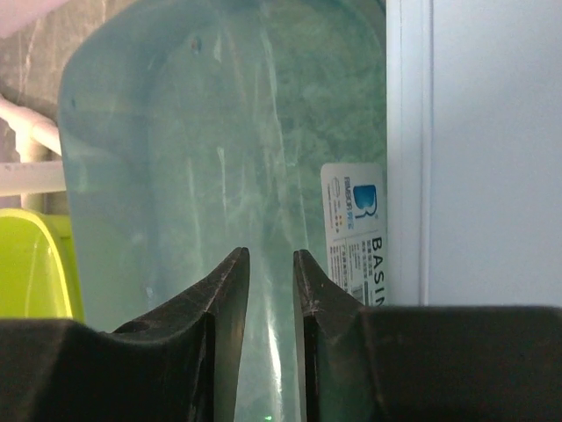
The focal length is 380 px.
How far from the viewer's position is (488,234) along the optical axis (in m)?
0.10

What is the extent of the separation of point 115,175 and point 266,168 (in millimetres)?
146

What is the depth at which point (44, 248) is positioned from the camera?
0.50 m

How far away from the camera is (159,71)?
1.041 ft

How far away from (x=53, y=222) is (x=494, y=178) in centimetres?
34.5

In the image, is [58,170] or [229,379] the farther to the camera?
[58,170]

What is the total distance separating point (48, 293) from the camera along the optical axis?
52.3cm

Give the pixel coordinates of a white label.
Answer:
(355, 229)

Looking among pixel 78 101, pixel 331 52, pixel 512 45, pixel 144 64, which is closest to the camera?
pixel 512 45

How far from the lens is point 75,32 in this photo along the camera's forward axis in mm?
408

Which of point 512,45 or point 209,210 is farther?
point 209,210

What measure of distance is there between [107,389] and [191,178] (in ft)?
0.91

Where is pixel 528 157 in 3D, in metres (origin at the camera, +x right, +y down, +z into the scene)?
(0.063, -0.013, 0.095)

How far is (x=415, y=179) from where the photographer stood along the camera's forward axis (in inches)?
4.57

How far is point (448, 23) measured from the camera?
0.343ft

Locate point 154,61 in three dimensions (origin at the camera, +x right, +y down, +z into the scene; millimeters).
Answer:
(-102, -121, 308)

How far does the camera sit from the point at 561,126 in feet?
0.30

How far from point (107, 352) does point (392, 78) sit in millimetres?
109
